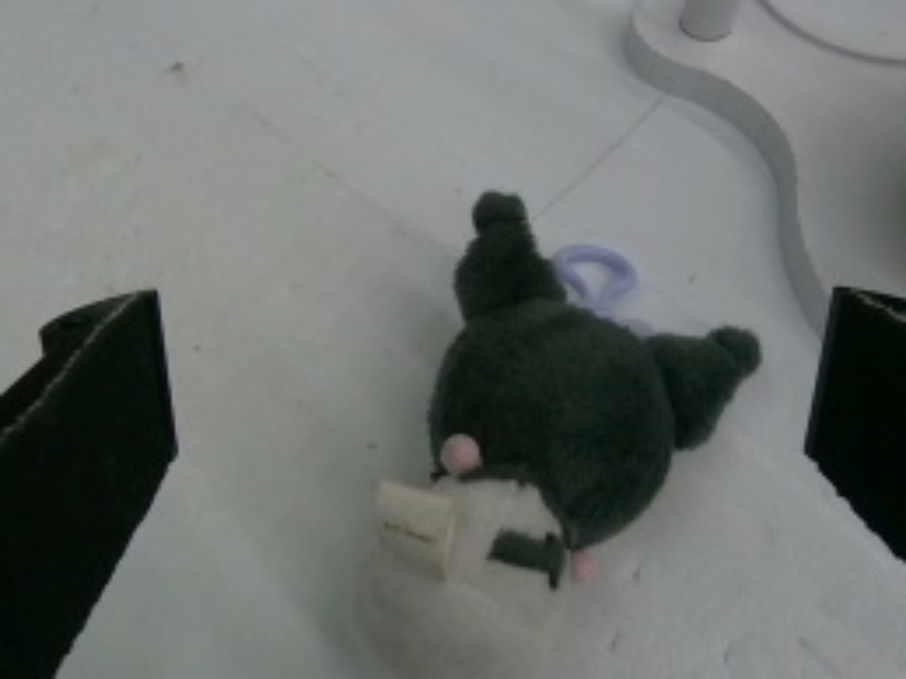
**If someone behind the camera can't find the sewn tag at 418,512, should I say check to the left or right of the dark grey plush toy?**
Left

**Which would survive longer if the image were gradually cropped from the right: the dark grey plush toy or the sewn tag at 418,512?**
The sewn tag

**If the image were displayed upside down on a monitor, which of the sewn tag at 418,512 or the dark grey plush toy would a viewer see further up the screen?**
The sewn tag

